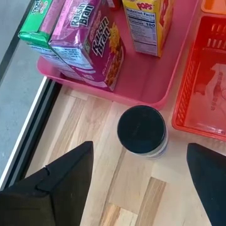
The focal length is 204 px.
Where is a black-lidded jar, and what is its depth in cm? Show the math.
Pixel: (141, 130)
Endpoints: (116, 132), (167, 132)
Size in the image = 167 - 116 = 51 px
Actual size ≈ 4.5 cm
Depth = focal length * actual size / size in the image = 204 * 4.5 / 51 = 18.0 cm
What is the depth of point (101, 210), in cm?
28.0
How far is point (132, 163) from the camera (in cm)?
28.6
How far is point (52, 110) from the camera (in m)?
0.335
